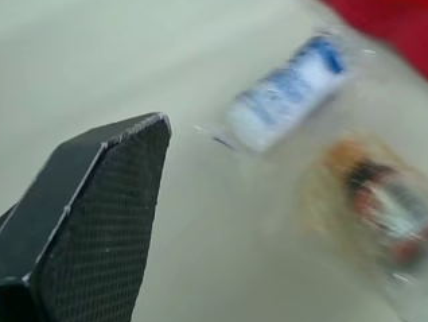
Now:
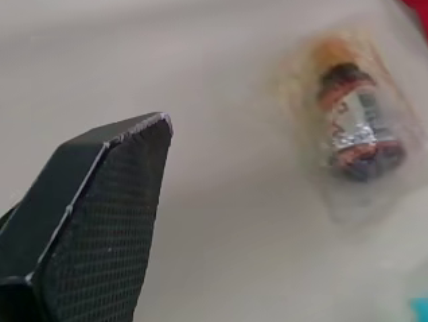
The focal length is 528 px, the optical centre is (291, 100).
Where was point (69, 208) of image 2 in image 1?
on the gripper
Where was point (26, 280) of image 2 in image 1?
on the gripper
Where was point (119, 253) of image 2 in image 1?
on the gripper
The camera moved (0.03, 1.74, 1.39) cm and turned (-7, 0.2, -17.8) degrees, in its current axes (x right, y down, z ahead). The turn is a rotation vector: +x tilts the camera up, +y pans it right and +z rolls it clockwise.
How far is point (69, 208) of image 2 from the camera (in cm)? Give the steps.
In image 1: it moves with the camera, so can't triangulate
Depth by eye ≈ 6.3 cm
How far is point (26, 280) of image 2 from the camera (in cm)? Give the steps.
In image 1: it moves with the camera, so can't triangulate
Depth by eye ≈ 5.5 cm
